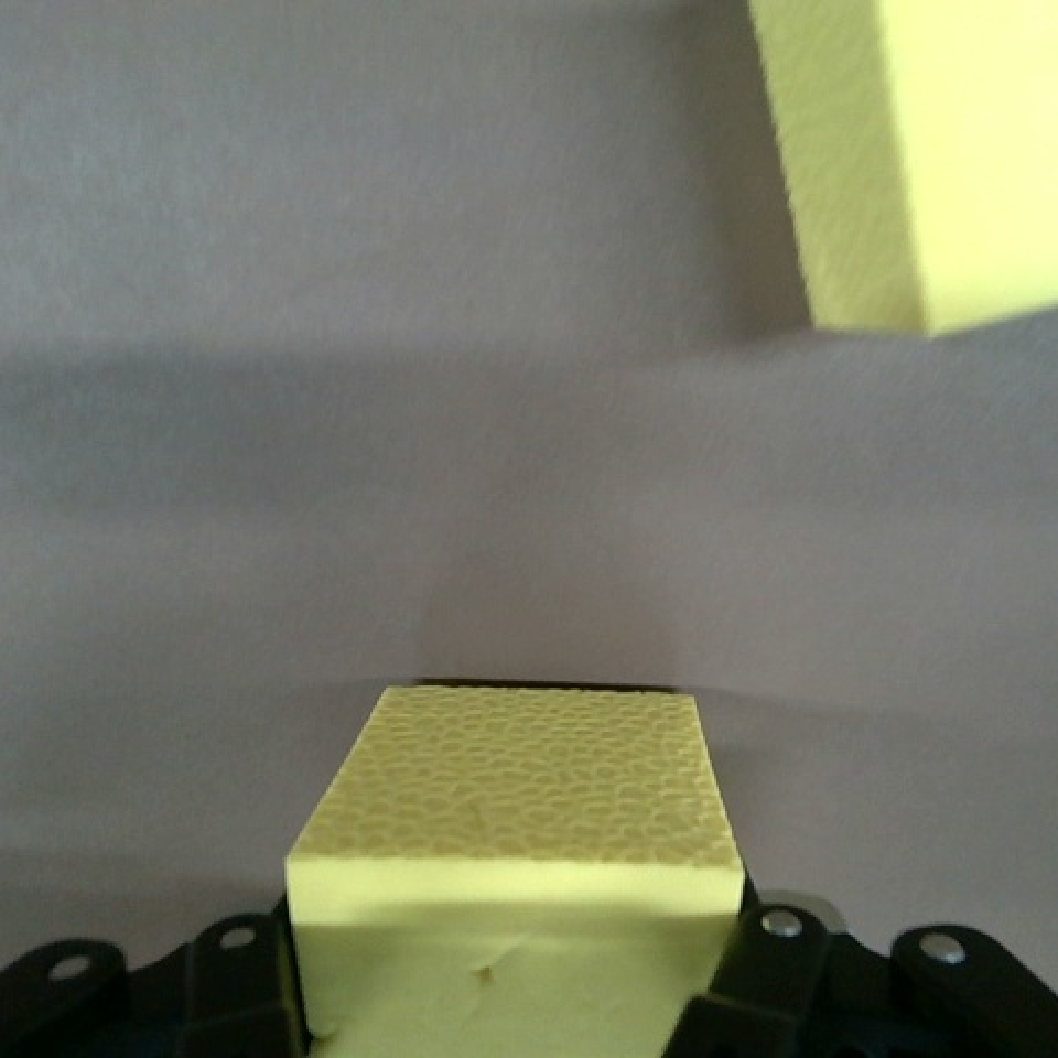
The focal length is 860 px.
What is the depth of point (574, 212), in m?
0.151
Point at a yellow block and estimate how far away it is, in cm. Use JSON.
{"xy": [516, 871], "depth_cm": 10.6}
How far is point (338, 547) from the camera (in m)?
0.168
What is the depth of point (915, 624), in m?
0.168
